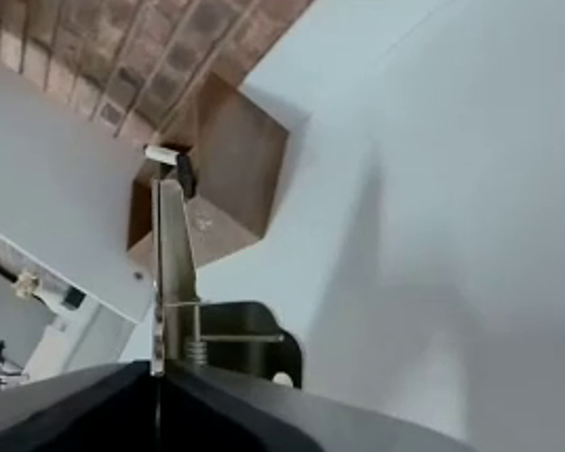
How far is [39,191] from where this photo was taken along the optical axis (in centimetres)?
33.7

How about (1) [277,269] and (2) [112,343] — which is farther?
(2) [112,343]

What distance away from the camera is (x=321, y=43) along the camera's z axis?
30.2 cm

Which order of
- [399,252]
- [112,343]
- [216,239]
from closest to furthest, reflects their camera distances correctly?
1. [399,252]
2. [216,239]
3. [112,343]

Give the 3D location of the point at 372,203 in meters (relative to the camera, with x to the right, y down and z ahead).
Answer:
(0.058, -0.014, 0.217)

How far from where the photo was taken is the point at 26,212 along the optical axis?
0.32 metres

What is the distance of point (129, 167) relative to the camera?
0.45m

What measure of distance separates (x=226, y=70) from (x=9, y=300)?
2.27 metres

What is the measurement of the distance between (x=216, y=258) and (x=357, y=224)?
16.7cm

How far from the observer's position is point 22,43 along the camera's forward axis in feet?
1.24

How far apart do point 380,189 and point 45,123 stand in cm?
45.2

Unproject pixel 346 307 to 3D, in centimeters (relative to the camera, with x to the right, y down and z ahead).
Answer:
(3.6, 4.4, 18.4)

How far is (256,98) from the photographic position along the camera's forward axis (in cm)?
35.6

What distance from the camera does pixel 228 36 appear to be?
1.234 feet

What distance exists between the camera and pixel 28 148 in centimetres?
33.9

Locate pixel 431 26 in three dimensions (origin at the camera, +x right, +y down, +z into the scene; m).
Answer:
(0.141, -0.165, 0.261)

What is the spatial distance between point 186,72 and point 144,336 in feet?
1.23

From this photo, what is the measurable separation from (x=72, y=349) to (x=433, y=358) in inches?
37.67

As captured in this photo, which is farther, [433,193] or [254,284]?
[254,284]

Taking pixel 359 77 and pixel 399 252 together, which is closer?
pixel 399 252

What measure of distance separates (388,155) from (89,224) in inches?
14.49

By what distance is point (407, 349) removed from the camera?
144 mm

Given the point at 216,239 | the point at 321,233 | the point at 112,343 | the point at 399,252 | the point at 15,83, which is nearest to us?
the point at 399,252
